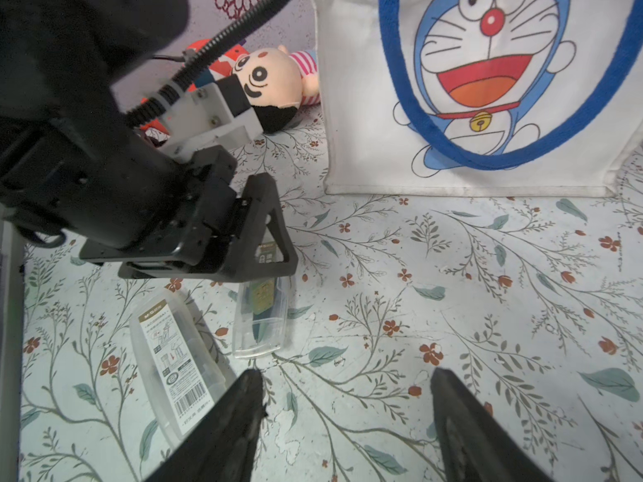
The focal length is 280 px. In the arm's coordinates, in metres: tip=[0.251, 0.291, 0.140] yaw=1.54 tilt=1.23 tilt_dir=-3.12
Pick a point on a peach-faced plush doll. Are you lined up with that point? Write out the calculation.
Peach-faced plush doll: pixel (278, 75)
Going straight down, the gripper lands at: (372, 449)
Gap right in the picture: about -0.107 m
Gap up in the picture: about 0.382 m
Picture right, in the arm's axes = (cos(yaw), sin(yaw)) = (cos(1.54), sin(1.54)) = (0.031, 1.000)
Picture up, in the arm's axes = (-sin(yaw), cos(yaw)) = (-1.000, 0.031)
Move = gap right * picture right + gap up * picture up = -0.107 * (0.031, 1.000) + 0.382 * (-1.000, 0.031) = (-0.385, -0.095) m
New position = tip + move = (0.251, 0.291) + (-0.385, -0.095) = (-0.134, 0.196) m
Distance to move = sqrt((-0.385)^2 + (-0.095)^2) = 0.397 m
Lined up (within 0.02 m)? 0.397 >= 0.02, so no
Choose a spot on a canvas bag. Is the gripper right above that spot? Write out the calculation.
Canvas bag: pixel (537, 77)
Going straight down, the gripper lands at: (372, 449)
Gap right in the picture: about 0.163 m
Gap up in the picture: about 0.229 m
Picture right, in the arm's axes = (cos(yaw), sin(yaw)) = (cos(1.54), sin(1.54)) = (0.031, 1.000)
Picture up, in the arm's axes = (-sin(yaw), cos(yaw)) = (-1.000, 0.031)
Move = gap right * picture right + gap up * picture up = 0.163 * (0.031, 1.000) + 0.229 * (-1.000, 0.031) = (-0.224, 0.170) m
New position = tip + move = (0.251, 0.291) + (-0.224, 0.170) = (0.027, 0.461) m
Distance to move = sqrt((-0.224)^2 + 0.170^2) = 0.281 m
Lined up (within 0.02 m)? 0.281 >= 0.02, so no
